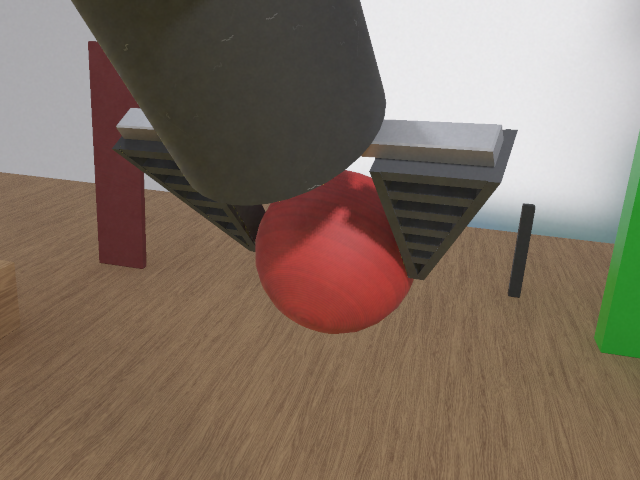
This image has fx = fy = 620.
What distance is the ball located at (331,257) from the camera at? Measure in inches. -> The camera sees the ball located at (331,257) at a depth of 7.4 inches.
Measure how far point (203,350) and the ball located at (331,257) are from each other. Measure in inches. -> Point (203,350) and the ball located at (331,257) are 86.6 inches apart.
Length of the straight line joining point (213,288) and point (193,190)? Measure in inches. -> The vector from point (213,288) to point (193,190) has a length of 106.7 inches.
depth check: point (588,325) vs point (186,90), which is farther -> Out of point (588,325) and point (186,90), the one further from the camera is point (588,325).
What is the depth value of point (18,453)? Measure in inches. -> The camera is separated from point (18,453) by 66.8 inches.
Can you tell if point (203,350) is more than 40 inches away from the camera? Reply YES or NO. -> YES
